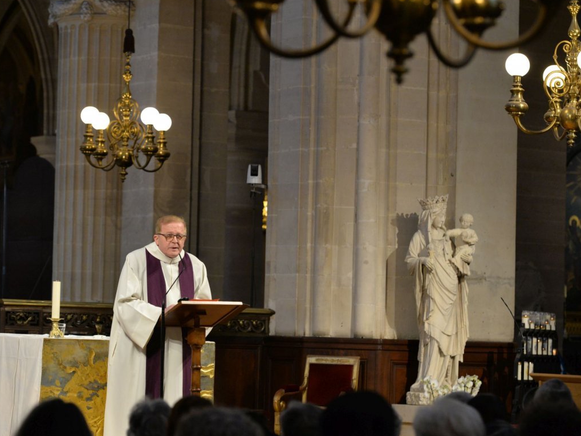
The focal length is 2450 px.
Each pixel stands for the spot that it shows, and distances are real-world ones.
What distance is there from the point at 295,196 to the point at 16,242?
1730 cm

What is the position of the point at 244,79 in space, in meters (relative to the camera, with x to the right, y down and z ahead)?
(-0.76, -2.28, 40.37)

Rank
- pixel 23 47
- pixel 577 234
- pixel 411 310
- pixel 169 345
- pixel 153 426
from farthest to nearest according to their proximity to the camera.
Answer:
pixel 23 47 → pixel 577 234 → pixel 411 310 → pixel 169 345 → pixel 153 426

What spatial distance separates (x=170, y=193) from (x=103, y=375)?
399 inches

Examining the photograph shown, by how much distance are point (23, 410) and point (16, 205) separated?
21200 millimetres

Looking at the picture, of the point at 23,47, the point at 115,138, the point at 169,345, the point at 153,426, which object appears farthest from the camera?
the point at 23,47

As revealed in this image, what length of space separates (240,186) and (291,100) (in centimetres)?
1370

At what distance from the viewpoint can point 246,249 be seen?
35902 mm

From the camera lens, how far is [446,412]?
7980 millimetres

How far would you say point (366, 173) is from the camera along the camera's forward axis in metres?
22.4

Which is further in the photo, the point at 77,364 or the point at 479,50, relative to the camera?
the point at 479,50

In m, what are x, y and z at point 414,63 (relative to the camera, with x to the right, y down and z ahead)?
(1.16, -1.44, 22.97)

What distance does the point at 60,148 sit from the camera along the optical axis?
1218 inches

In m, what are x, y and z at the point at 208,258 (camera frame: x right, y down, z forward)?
(-1.00, 0.49, 30.13)

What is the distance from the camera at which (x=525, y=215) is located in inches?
1299

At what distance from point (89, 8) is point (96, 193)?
230 centimetres

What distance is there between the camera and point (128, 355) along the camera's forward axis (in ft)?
53.6

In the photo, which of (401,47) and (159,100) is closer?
(401,47)

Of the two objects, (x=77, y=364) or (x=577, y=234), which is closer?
(x=77, y=364)

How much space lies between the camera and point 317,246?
2274 cm

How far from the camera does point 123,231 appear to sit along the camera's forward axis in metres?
29.1

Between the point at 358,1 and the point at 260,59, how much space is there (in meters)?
31.0

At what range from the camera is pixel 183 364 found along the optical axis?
16.5 m
